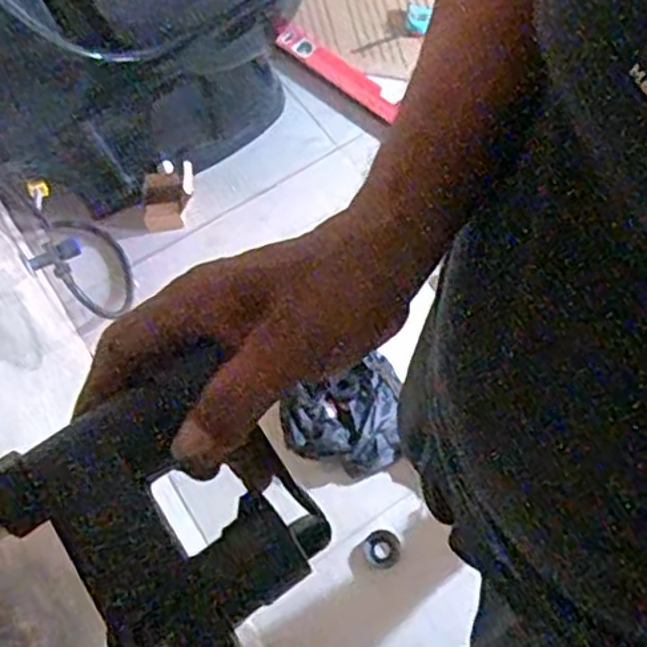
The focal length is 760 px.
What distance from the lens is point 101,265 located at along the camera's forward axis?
4.222 feet

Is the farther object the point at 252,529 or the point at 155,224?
the point at 155,224

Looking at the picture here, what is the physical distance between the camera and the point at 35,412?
122.4 centimetres

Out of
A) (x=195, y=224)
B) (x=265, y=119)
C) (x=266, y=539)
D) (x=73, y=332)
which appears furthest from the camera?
(x=265, y=119)

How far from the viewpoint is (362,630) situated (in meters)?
1.23

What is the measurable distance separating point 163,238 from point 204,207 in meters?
0.10

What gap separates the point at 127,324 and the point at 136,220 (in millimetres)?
1128

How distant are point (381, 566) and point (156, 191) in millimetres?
765

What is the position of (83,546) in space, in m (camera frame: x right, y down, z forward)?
(-0.097, 0.088, 0.321)

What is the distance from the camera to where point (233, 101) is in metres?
1.47

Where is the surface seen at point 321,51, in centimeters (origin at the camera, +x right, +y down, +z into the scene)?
(-0.6, -57.9, 157.2)

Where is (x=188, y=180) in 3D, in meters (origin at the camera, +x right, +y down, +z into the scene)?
(-0.241, -0.255, 1.339)

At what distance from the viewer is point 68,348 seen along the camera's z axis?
1.26 meters

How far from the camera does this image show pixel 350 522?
1.31m

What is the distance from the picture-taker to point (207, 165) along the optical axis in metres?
1.50

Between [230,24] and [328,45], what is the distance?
1.527ft

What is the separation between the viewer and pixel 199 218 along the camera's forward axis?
141.0cm

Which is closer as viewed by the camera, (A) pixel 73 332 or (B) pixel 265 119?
(A) pixel 73 332

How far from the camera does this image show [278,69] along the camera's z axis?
152.0cm

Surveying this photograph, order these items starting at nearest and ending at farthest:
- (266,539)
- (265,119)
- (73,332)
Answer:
(266,539) → (73,332) → (265,119)

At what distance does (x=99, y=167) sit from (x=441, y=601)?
901 millimetres

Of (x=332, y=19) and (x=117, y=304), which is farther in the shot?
(x=332, y=19)

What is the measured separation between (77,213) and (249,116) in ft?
1.38
